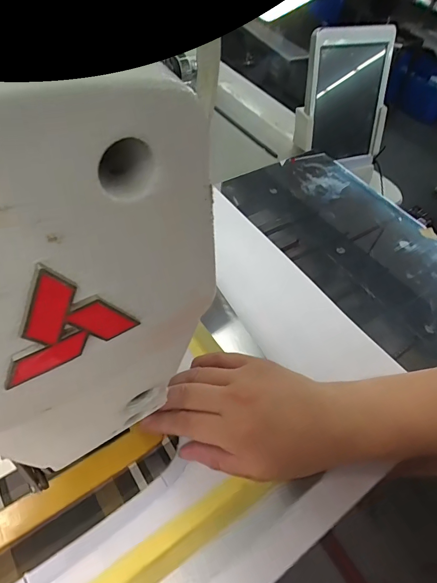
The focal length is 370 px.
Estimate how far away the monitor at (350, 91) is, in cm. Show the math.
Edges: (353, 25), (335, 159)
True size ~ 21.4 cm
Size in the image = sqrt((353 - 335)**2 + (159 - 25)**2) = 135 px
Depth = focal length * true size / size in the image = 370 * 21.4 / 135 = 58.7 cm
